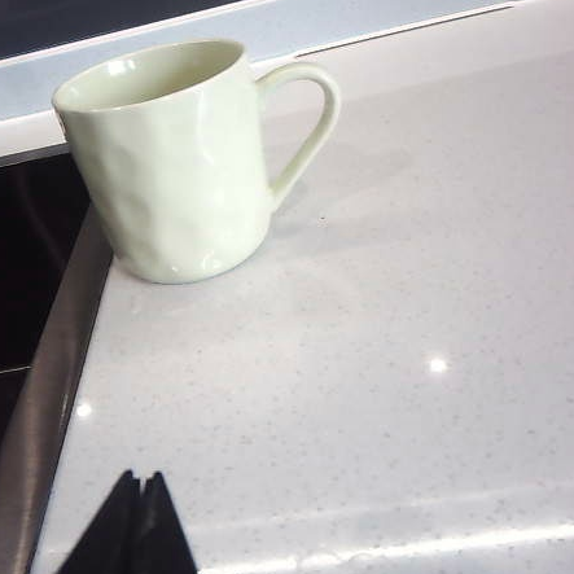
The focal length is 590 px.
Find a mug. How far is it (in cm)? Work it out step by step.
Position in the image: (174, 166)
Edge pixels: (91, 197), (339, 95)
Size in pixels = √((339 − 91)² + (197 − 95)²) = 268 px
Real size ≈ 12.3 cm
Depth = focal length × real size / size in pixels = 590 × 12.3 / 268 = 27.1 cm
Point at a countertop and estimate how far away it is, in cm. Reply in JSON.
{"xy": [362, 346], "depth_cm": 22.4}
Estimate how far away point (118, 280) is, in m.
0.301
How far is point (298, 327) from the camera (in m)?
0.241
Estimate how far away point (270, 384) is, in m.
0.219
